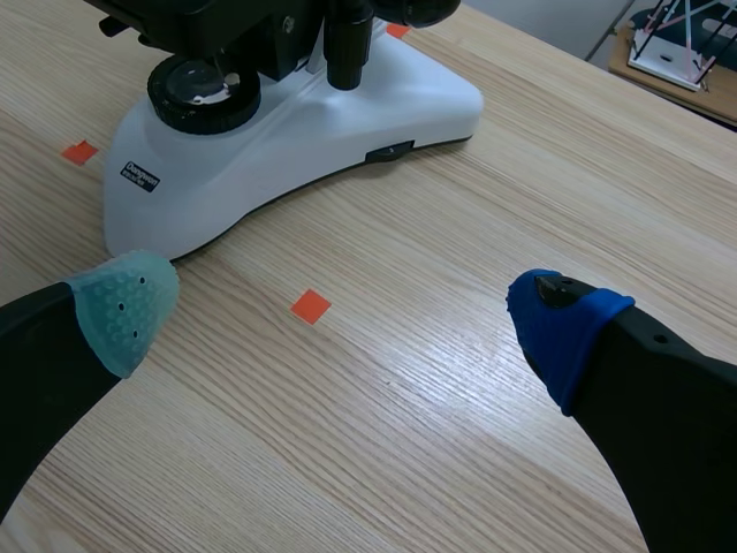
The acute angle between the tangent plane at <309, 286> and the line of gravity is 90°.
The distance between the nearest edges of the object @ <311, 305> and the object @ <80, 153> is 0.194 meters.
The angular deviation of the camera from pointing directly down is 28°.
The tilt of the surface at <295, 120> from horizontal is 42°.
